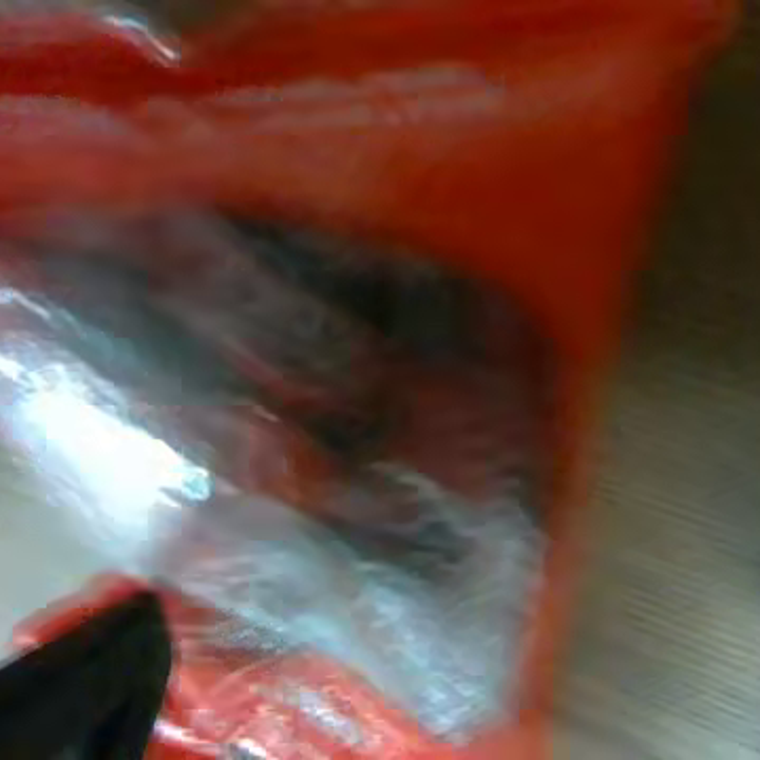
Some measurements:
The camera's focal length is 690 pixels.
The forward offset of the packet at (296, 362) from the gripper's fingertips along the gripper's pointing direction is 0.033 m.
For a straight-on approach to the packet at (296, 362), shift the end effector 0.030 m left and 0.026 m up.
